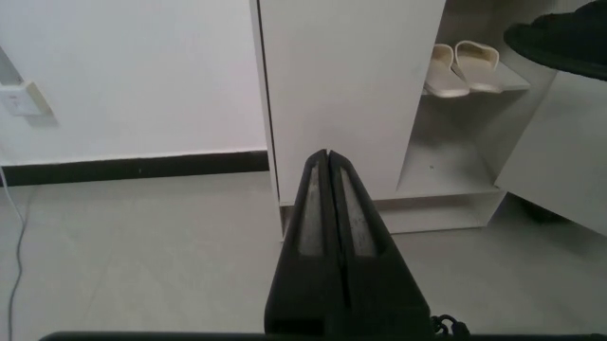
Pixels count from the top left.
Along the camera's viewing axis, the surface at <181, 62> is 63 centimeters out.
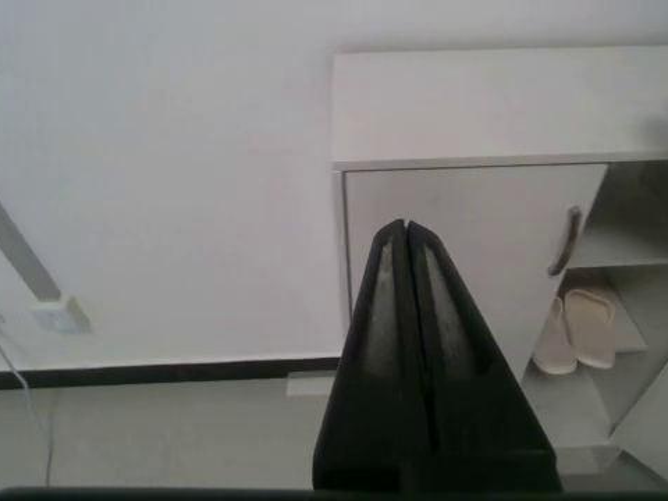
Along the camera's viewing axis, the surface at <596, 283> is 73 centimeters out.
